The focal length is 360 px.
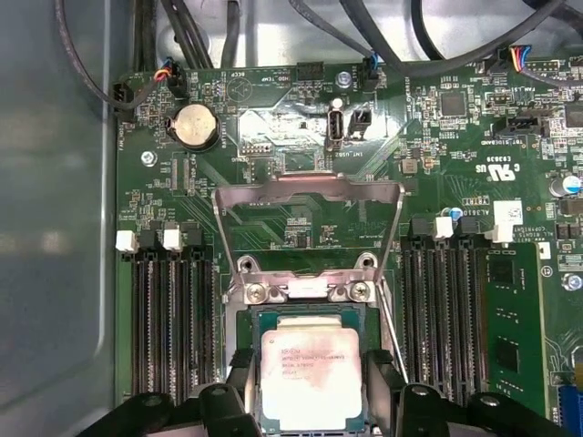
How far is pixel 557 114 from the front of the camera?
17.0cm

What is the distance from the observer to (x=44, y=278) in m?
0.127

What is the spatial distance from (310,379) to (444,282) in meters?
0.073

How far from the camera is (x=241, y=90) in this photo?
175 mm

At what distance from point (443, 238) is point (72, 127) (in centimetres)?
16.0

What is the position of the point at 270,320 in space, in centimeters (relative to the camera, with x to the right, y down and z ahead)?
(-0.8, 4.3, 15.9)

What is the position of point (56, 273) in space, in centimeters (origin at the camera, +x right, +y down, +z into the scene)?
(-8.7, 1.9, 13.3)

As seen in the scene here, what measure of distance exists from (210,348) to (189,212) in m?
0.063

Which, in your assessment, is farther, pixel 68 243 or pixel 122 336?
pixel 122 336

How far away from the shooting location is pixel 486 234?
15.3cm

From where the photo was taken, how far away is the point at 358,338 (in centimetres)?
15.6

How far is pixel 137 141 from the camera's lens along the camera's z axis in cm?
17.4

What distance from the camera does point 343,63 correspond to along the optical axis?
18.7cm

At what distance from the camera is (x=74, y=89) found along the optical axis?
147mm

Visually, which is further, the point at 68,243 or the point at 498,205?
the point at 498,205

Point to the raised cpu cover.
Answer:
[310,189]

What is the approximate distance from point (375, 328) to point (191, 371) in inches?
3.38

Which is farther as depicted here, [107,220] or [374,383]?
[107,220]
